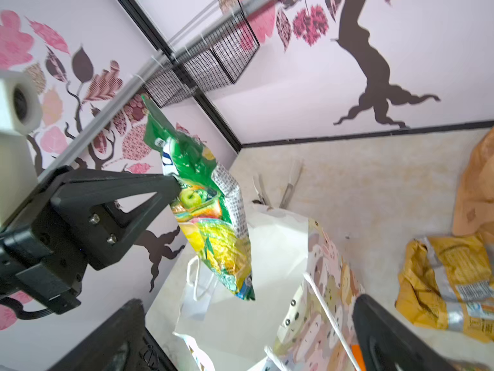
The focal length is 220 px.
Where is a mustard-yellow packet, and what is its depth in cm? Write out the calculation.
Location: (453, 296)
Edge pixels: (454, 330), (477, 234)
Size in pixels = √((477 - 454)² + (330 - 234)²) = 99 px
Physical size ≈ 14.8 cm
Depth = focal length × physical size / size in pixels = 220 × 14.8 / 99 = 32.9 cm
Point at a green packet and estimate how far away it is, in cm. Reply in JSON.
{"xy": [208, 206], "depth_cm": 17.1}
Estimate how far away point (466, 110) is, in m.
0.496
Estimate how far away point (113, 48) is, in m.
0.660
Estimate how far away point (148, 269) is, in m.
0.771
